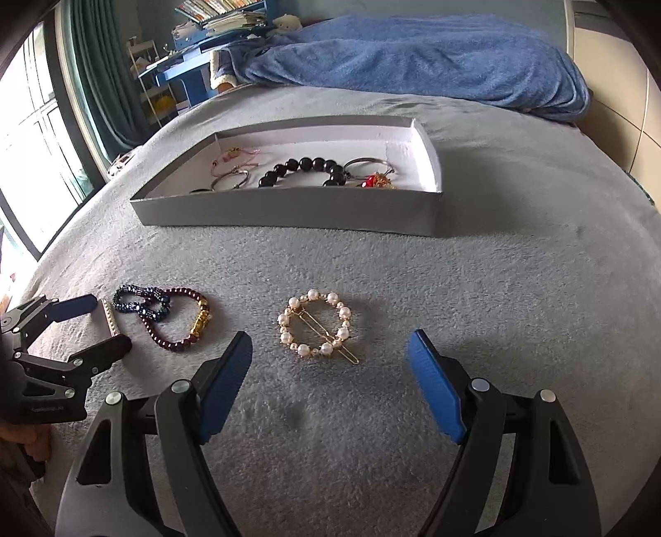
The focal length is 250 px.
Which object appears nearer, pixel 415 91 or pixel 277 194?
pixel 277 194

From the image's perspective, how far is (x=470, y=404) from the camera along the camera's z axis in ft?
0.208

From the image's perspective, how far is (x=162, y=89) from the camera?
4.381 ft

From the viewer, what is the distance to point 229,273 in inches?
6.61

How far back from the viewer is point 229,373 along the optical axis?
0.283 feet

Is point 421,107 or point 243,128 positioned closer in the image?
point 243,128

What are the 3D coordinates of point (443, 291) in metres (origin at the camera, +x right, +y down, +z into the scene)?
(0.069, 0.013, 0.139)

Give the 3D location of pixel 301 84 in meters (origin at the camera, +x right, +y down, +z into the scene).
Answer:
(-0.091, -0.647, 0.711)

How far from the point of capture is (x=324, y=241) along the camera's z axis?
0.582ft

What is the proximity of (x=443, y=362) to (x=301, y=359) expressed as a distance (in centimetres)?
7.0

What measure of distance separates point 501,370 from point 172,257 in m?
0.247

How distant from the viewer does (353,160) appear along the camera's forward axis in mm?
245

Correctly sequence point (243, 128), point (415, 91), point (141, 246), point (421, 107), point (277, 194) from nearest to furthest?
point (277, 194)
point (141, 246)
point (243, 128)
point (421, 107)
point (415, 91)

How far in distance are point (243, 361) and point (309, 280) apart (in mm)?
69

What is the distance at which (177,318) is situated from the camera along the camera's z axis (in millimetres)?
147

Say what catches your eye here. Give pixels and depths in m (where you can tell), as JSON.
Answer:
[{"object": "grey box", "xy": [289, 211], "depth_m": 0.176}, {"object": "round pearl hair clip", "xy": [316, 326], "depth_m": 0.135}, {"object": "black bead bracelet", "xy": [306, 166]}, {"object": "blue towel-covered pillow", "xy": [413, 54]}]

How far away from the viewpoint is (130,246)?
0.694ft

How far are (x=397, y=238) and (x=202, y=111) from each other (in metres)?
0.689
